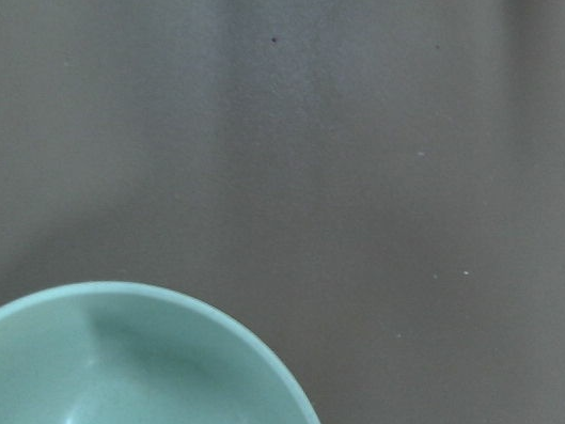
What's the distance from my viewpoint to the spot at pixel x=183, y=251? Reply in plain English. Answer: Around 7.9 inches.
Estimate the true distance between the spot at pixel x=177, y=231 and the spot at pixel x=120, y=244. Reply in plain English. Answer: Somewhere around 0.9 inches.
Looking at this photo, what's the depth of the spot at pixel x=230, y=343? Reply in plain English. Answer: I'd say 7.3 inches.
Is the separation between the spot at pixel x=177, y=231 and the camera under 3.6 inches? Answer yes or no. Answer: no
